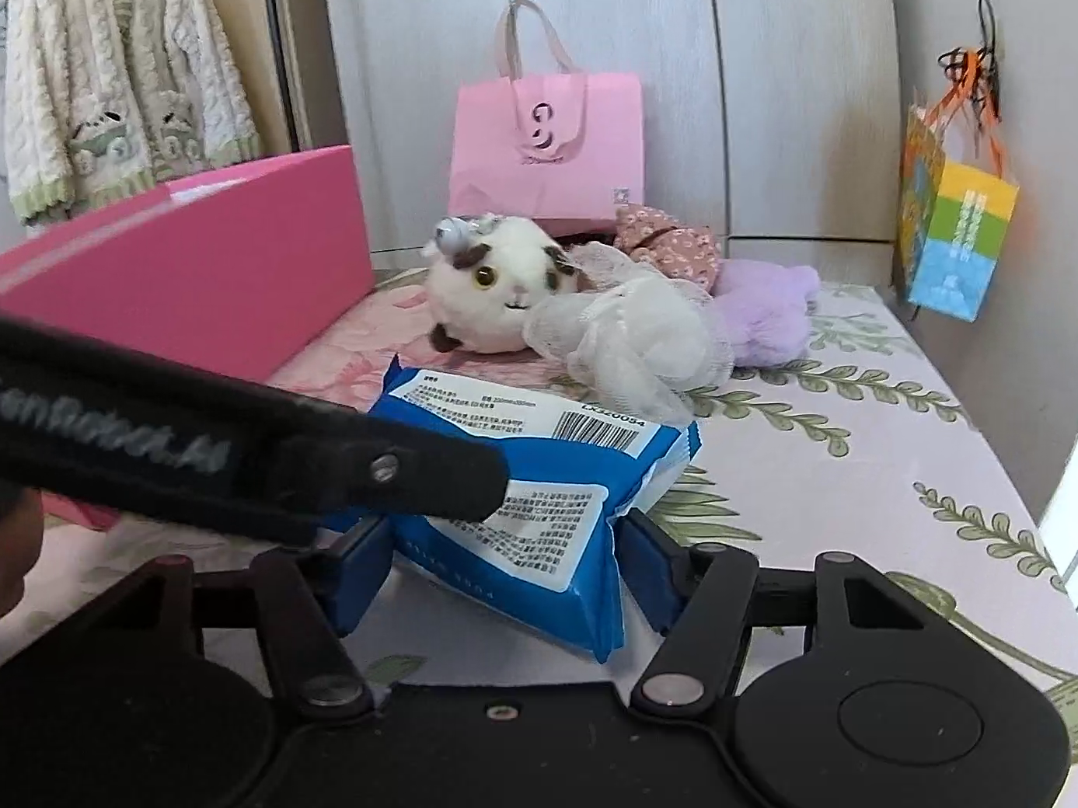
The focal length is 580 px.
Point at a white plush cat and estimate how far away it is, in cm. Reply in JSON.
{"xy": [500, 293], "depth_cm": 26.6}
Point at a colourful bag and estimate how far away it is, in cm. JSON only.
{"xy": [958, 246], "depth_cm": 50.9}
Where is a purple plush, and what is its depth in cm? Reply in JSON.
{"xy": [772, 308], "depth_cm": 24.6}
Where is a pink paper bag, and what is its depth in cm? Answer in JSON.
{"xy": [550, 153], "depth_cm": 85.8}
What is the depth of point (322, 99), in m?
1.166
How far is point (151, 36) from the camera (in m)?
0.847
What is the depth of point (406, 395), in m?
0.185
